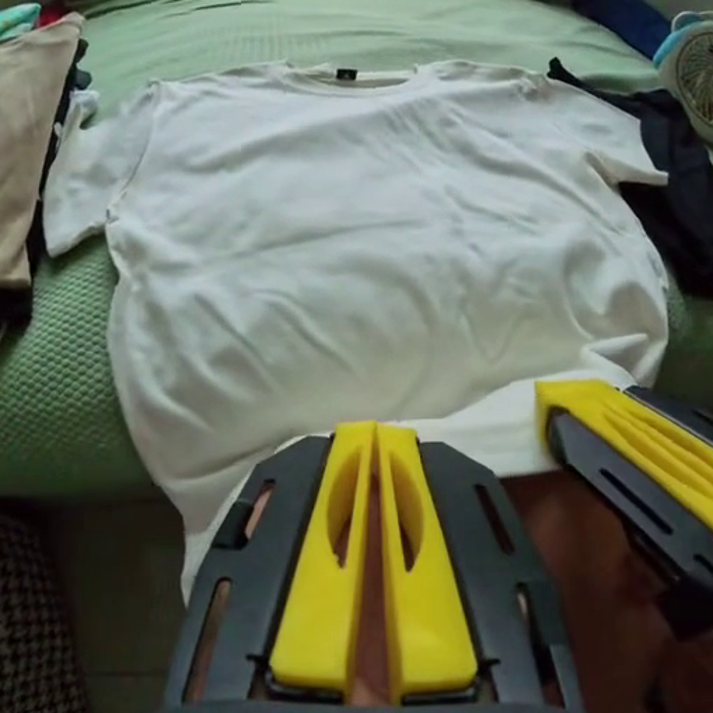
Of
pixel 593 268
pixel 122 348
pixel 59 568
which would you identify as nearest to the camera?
pixel 122 348

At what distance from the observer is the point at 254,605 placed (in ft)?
0.21

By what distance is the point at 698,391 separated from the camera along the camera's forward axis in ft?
1.08

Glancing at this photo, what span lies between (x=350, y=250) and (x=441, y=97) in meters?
0.26

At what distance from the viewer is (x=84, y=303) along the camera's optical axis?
0.27m

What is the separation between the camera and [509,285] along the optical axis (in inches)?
11.20

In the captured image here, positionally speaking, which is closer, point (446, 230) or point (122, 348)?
point (122, 348)

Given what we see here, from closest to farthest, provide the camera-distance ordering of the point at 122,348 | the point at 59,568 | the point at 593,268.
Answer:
the point at 122,348, the point at 593,268, the point at 59,568

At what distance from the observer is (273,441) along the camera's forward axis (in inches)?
10.61

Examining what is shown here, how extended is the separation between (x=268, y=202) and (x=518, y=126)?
0.989ft

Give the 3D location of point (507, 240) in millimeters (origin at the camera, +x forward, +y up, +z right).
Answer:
(303, 98, 119)

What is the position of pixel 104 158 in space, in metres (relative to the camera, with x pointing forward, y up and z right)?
(0.333, 0.210, -0.249)

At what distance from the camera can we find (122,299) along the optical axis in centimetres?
26.6

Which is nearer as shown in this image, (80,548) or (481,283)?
(481,283)

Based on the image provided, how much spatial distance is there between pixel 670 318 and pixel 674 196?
169 millimetres

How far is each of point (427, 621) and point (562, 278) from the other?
29.8 centimetres

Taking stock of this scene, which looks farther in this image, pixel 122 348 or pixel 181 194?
pixel 181 194

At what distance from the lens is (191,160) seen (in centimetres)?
33.7

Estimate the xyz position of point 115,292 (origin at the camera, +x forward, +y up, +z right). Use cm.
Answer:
(26.7, 5.6, -17.8)

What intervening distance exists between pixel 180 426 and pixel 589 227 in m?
0.38

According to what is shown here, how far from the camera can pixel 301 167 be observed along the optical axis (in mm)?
336

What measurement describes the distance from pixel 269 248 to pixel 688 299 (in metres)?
0.39

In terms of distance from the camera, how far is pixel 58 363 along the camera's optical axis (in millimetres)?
252
